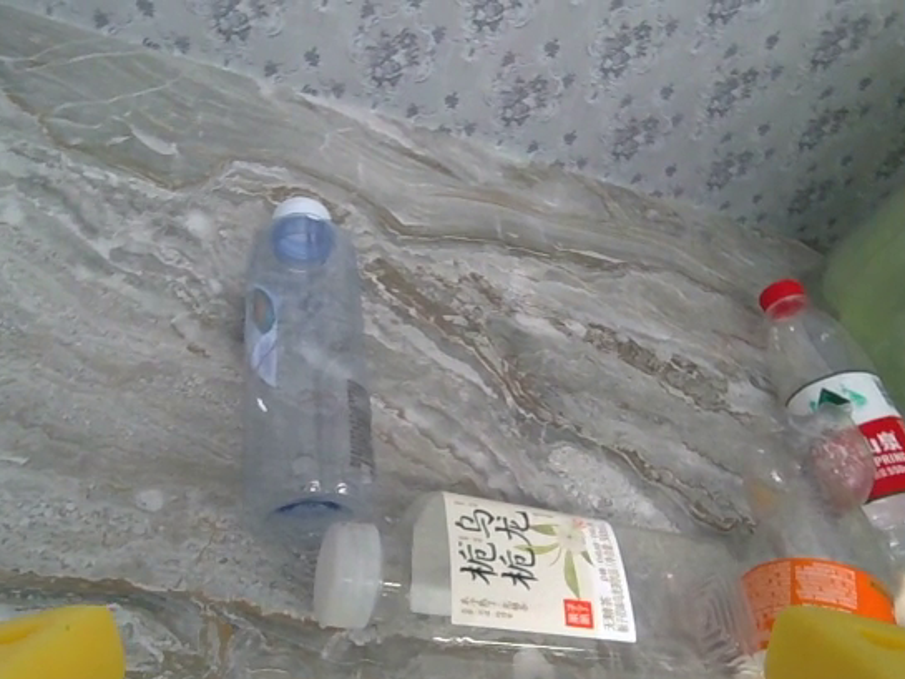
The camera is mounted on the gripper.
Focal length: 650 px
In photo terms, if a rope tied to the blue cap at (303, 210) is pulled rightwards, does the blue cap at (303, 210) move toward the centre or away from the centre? toward the centre
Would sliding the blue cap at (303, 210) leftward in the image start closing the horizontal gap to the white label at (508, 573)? no
